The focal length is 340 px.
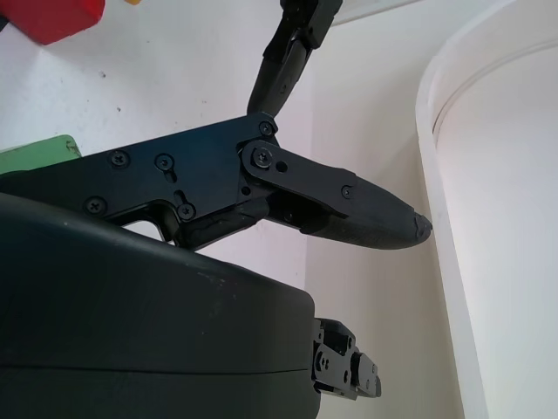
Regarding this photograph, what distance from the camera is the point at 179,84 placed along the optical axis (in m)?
0.337

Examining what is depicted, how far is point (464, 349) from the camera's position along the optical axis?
55.4 cm

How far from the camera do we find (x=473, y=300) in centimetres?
58.9

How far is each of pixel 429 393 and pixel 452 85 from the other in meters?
0.617

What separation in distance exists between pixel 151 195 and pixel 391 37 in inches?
37.88

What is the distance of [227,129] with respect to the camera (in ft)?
0.287

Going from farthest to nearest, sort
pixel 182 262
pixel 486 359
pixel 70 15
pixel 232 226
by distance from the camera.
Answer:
pixel 486 359
pixel 70 15
pixel 232 226
pixel 182 262

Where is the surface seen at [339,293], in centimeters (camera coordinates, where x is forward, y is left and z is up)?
(65.3, -10.1, -15.8)

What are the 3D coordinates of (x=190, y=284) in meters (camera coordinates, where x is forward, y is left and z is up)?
(0.064, 0.018, -0.014)

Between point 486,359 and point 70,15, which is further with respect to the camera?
point 486,359

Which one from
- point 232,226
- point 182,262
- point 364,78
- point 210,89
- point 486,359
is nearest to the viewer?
point 182,262

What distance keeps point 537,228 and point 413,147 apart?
0.285 m

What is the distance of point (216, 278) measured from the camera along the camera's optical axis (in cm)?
6.8

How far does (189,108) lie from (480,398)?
0.586 meters

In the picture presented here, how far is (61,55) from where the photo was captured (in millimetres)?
219

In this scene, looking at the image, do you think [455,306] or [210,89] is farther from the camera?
[455,306]

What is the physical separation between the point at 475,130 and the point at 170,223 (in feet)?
2.526

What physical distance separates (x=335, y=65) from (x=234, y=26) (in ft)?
1.594

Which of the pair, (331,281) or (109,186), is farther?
(331,281)

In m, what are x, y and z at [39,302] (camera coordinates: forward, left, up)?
(0.048, 0.035, -0.013)

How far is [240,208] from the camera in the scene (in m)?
0.086

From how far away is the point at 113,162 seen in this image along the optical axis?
0.073 meters

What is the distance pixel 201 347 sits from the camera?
0.210 feet
